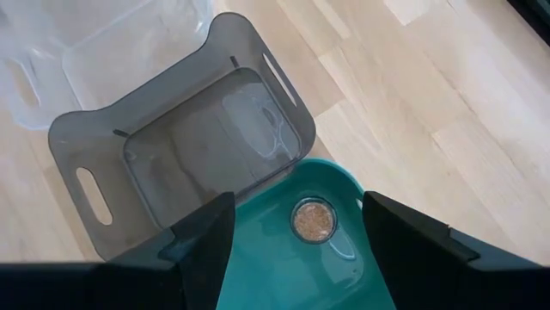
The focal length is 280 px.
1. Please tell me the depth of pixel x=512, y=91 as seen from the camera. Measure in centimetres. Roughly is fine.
28 centimetres
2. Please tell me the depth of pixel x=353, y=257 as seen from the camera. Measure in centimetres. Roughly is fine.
27 centimetres
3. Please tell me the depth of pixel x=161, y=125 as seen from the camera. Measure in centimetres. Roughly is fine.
31 centimetres
